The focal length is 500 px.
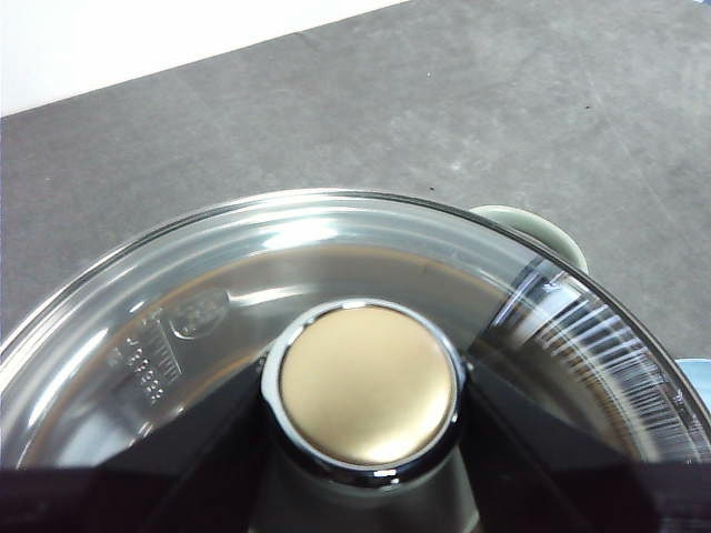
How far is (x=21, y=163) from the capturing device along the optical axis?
428 millimetres

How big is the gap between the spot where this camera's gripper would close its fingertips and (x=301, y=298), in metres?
0.05

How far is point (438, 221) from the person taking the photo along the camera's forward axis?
184mm

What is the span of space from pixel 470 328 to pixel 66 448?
0.424 ft

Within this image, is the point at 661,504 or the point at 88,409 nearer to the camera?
the point at 661,504

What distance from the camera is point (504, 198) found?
0.44 m

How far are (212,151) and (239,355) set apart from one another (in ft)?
1.05

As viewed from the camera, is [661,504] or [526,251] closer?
[661,504]

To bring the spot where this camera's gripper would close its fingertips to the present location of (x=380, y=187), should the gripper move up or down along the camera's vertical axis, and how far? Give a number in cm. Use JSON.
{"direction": "up", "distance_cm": 9.6}

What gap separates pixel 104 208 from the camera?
15.71 inches

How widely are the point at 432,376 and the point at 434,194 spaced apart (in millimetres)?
348

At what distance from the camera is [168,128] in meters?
0.47

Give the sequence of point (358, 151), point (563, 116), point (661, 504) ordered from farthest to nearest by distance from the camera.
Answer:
point (563, 116) > point (358, 151) > point (661, 504)

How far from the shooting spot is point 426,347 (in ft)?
0.34

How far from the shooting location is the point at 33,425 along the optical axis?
0.14 m

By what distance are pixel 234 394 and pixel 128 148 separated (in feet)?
1.33

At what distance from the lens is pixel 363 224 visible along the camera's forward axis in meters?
0.18

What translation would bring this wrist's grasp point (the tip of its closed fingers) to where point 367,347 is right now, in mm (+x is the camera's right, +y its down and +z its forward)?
(1, -10, -29)

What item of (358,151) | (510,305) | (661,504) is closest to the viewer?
(661,504)

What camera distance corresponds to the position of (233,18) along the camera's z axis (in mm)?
543

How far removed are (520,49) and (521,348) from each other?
1.738ft

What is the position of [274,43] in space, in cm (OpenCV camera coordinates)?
(-10.0, -25.3, 57.2)

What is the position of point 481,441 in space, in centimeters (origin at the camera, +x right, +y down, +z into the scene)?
(2.4, 3.5, 10.2)

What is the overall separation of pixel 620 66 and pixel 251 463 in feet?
2.11

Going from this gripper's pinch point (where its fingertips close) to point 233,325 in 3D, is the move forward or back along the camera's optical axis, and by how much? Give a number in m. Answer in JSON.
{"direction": "forward", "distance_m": 0.040}

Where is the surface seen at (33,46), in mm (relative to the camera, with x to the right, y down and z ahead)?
(-291, -196, 445)

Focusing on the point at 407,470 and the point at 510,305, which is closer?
the point at 407,470
